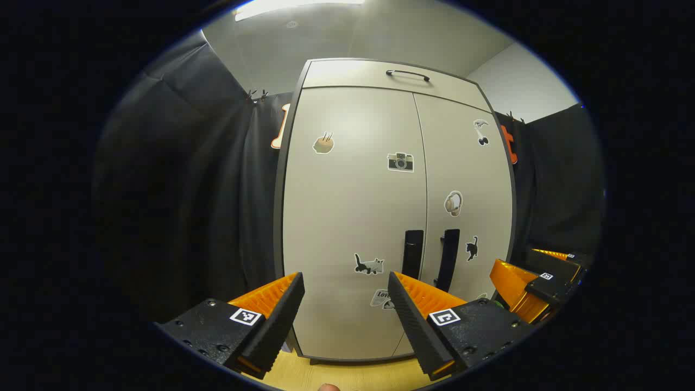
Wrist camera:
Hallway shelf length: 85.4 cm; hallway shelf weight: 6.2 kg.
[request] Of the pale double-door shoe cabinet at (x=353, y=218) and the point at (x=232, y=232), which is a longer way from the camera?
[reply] the point at (x=232, y=232)
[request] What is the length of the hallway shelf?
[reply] 85.4 cm
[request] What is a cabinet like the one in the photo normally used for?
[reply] It is normally used for storing things behind closed doors.
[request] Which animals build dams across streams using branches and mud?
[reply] Beavers build dams across streams using branches and mud.
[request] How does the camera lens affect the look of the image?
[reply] The wide fisheye lens makes straight edges look curved and leaves dark corners around a rounded view.
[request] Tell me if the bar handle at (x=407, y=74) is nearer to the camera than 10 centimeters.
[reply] nope
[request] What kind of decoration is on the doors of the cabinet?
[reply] The doors have several scattered stickers, including a camera and cat shapes.
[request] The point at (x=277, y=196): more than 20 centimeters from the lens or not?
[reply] yep
